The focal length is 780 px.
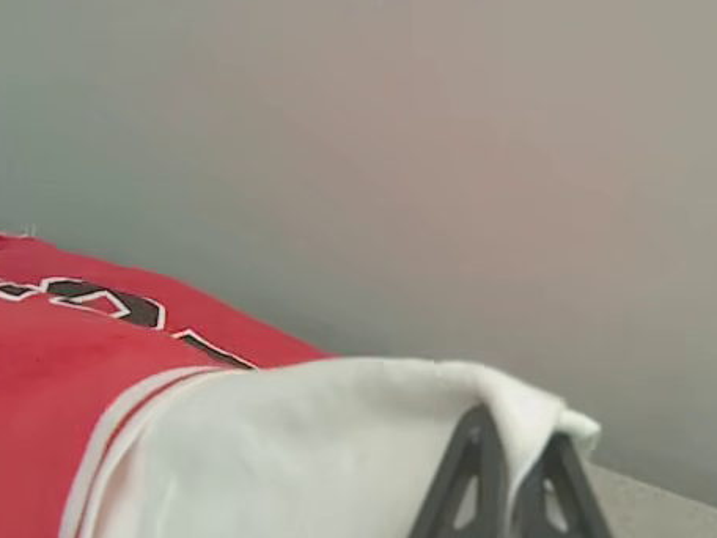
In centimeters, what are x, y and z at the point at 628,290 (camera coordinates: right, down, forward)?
(16.1, 1.2, 45.0)

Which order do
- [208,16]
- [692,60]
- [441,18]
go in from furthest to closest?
[208,16], [441,18], [692,60]

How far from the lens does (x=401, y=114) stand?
0.479 metres

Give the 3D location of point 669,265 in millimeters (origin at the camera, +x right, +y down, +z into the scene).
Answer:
(177, -3, 428)

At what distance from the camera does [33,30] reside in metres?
0.622

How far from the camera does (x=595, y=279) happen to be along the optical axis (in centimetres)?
45.9

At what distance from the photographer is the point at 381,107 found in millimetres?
484

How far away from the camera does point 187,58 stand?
55.0 cm

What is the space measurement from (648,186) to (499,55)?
0.352 feet

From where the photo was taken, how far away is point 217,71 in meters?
0.541

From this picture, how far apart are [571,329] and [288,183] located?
219mm

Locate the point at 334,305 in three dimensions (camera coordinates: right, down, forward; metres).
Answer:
(-0.018, 0.029, 0.596)

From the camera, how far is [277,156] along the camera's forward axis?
0.551 m

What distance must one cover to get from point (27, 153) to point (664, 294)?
0.542 meters

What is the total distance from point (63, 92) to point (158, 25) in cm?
13.1

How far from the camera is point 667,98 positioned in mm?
386

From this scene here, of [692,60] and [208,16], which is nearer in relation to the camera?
[692,60]

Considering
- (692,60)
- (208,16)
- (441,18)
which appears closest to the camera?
(692,60)

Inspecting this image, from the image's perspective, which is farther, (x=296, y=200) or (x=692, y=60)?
(x=296, y=200)

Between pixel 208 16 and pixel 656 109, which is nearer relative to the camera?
pixel 656 109

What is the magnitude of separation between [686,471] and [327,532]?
432 mm

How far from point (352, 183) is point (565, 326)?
168mm

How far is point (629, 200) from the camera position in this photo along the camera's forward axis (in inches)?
16.69
